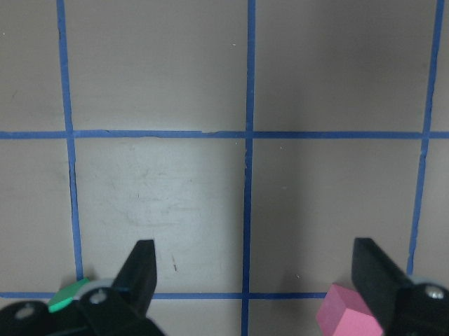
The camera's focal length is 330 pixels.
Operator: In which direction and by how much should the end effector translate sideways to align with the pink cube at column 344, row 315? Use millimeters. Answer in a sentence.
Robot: Relative to the jaws, the side-to-side position of the pink cube at column 344, row 315 is 131 mm right.
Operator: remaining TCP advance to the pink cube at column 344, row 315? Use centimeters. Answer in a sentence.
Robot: Along the gripper's pointing direction, the pink cube at column 344, row 315 lies ahead of the fingertips by 23.0 cm.
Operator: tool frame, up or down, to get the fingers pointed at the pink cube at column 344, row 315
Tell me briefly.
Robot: It's down in the gripper's frame.
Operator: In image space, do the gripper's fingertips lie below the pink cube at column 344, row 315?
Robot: No.
